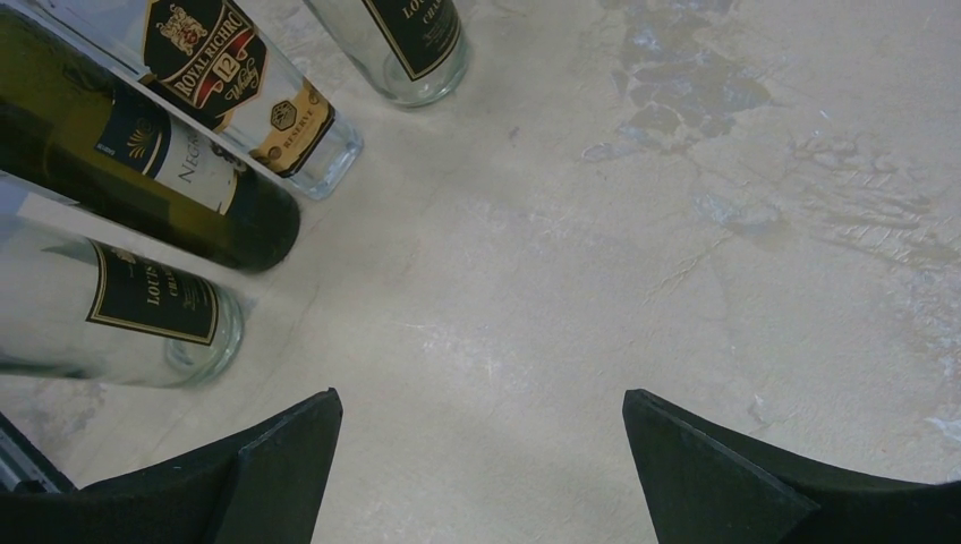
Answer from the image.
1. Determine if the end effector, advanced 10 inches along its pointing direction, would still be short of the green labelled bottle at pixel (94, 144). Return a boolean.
false
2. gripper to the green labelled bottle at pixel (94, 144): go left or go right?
left
